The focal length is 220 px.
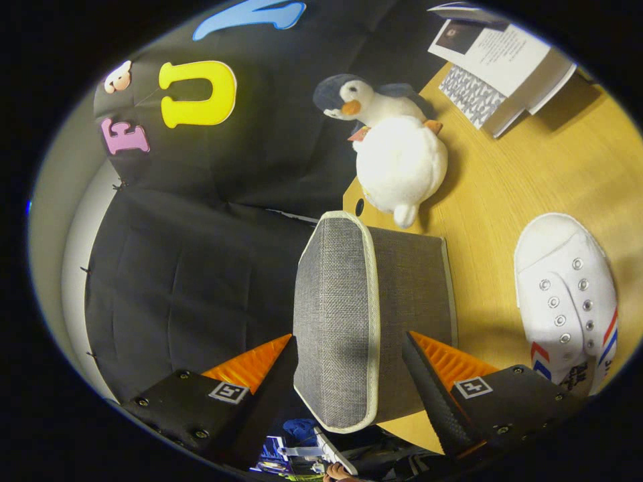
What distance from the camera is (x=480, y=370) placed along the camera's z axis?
2.71 inches

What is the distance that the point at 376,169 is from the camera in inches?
11.20

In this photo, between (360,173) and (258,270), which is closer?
(360,173)

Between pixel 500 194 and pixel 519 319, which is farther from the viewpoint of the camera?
pixel 500 194

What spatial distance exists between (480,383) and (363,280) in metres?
0.125

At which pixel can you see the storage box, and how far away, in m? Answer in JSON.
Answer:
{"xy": [414, 315], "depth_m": 0.186}

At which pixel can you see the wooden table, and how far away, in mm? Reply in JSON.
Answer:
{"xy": [516, 174], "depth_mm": 157}

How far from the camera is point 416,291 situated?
0.654ft

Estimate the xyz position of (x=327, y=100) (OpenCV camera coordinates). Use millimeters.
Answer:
(1, -257, 283)

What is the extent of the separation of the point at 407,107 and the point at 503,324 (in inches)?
15.10

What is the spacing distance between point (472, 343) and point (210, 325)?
984 mm

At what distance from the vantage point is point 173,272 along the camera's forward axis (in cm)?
87.9

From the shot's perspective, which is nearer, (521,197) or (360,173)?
(521,197)

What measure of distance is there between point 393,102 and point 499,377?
0.402 m

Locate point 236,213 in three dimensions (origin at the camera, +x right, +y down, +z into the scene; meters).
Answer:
(-0.441, -0.165, 1.064)

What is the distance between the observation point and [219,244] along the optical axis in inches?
39.12

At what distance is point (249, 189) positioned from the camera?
94.7 centimetres

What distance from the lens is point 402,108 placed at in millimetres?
281

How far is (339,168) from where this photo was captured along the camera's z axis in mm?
742
